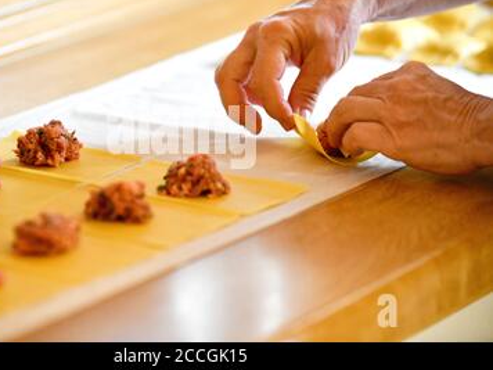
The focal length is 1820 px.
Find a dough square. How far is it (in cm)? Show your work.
Location: (230, 203)
Endpoints: (100, 182), (303, 191)
Size in the image = √((303 − 100)² + (191 − 182)²) = 203 px
True size ≈ 13.2 cm
Distance = focal length × true size / size in the image = 1820 × 13.2 / 203 = 118.3 cm
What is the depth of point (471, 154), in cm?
119.5
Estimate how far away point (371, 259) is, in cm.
108.6
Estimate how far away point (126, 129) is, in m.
1.315
